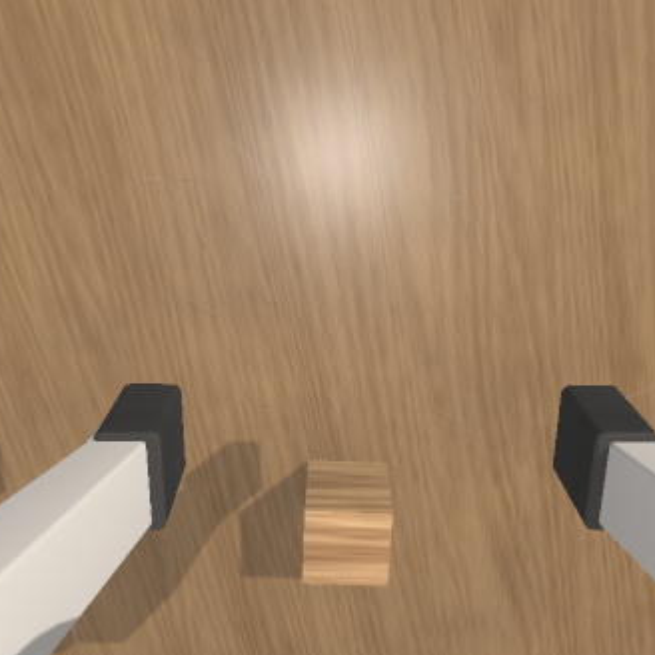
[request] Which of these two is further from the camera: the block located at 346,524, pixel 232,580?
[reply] pixel 232,580
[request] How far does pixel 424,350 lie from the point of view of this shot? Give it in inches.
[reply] around 9.2in
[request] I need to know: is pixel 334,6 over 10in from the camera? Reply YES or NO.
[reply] NO
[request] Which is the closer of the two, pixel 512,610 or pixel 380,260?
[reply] pixel 380,260
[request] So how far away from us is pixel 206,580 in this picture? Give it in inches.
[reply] around 10.7in
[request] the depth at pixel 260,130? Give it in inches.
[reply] around 8.1in
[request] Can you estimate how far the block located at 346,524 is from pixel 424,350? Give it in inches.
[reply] around 2.4in
